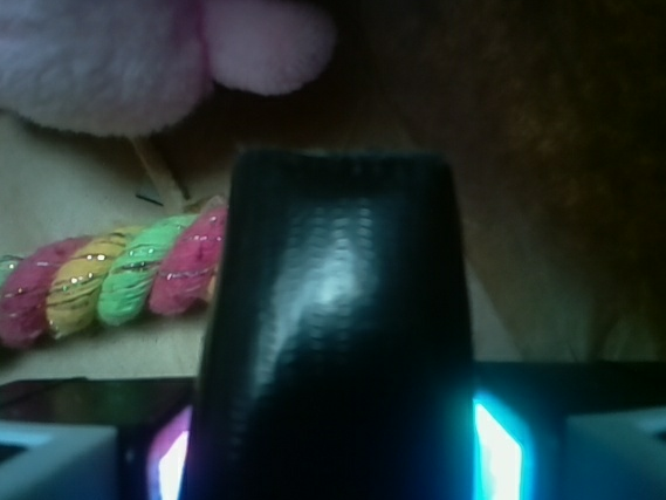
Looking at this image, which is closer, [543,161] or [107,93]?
[107,93]

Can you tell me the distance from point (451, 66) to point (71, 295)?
9.7cm

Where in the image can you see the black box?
(338, 356)

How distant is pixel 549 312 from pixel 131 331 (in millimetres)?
89

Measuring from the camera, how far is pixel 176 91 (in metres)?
0.068

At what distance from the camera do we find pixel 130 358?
0.075m

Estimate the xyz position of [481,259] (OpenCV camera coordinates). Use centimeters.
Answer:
(3.3, 0.2, 8.5)

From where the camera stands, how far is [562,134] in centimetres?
9.1

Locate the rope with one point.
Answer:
(91,280)

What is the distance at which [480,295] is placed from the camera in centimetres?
8.4

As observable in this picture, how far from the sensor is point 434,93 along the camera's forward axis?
0.094 m

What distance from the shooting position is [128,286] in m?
0.067

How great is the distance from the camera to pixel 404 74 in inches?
3.73

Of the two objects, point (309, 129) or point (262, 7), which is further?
point (309, 129)

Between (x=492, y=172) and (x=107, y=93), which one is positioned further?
(x=492, y=172)

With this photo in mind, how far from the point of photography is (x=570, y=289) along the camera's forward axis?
8.4 cm

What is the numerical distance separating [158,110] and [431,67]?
6.5cm

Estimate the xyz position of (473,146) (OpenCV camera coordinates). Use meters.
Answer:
(0.033, -0.024, 0.091)
